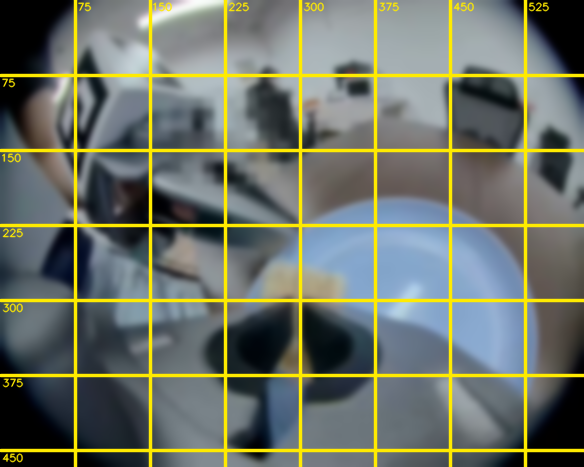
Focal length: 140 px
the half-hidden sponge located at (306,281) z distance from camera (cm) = 12.4
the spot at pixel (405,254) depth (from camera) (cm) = 11.1
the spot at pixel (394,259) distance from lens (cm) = 11.4
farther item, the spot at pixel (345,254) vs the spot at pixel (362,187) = spot at pixel (362,187)
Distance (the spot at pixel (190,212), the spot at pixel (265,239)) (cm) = 5.3
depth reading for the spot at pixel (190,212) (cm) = 7.1
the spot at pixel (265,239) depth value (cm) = 10.0
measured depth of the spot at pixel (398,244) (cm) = 11.6
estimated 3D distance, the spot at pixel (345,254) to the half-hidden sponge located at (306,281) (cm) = 4.7
